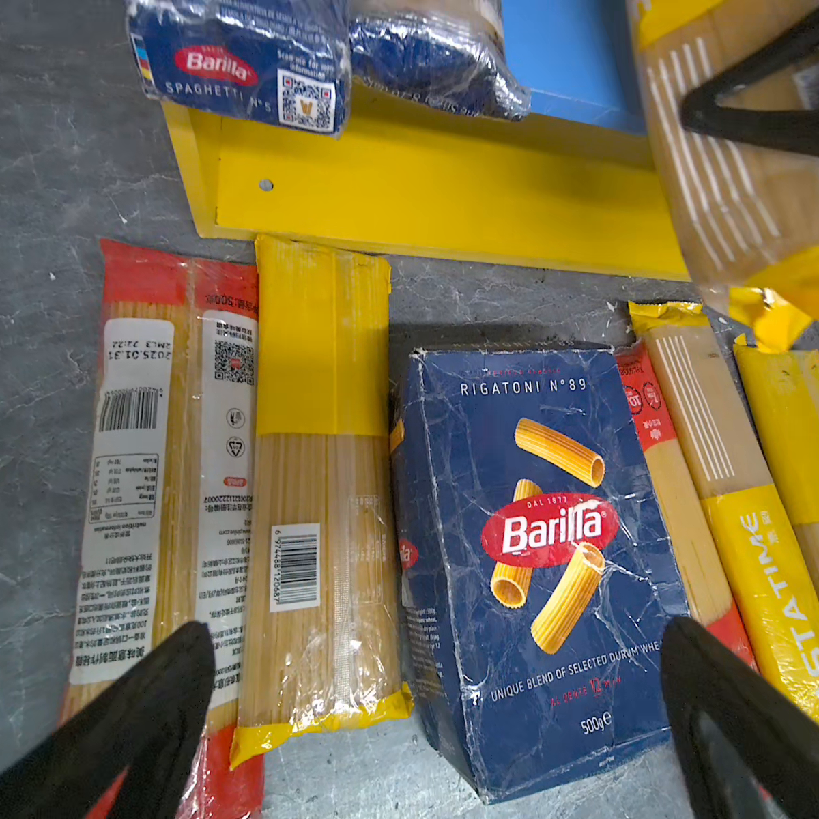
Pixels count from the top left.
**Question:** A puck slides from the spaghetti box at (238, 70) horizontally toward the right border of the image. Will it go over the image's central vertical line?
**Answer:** yes

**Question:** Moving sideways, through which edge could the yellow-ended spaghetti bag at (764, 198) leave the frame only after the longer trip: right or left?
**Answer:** left

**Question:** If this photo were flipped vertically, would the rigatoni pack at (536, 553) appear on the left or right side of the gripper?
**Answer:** right

